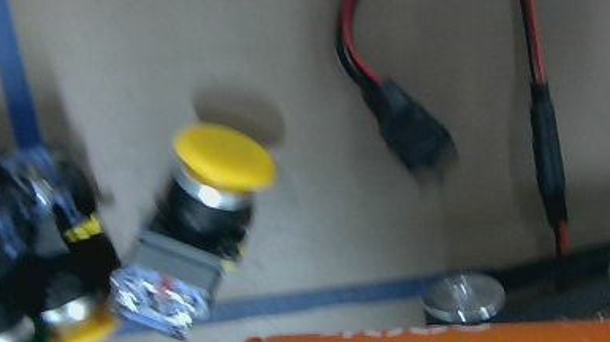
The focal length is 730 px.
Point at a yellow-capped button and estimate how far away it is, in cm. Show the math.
Location: (222, 159)
Opposite edges: (174, 142), (275, 175)
Size in the image = √((275 - 174)² + (175 - 142)²) = 106 px
Real size ≈ 3.8 cm
Depth = focal length · real size / size in the image = 730 · 3.8 / 106 = 26.2 cm
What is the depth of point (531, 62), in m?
0.289
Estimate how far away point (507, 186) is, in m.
0.304
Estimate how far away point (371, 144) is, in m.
0.296
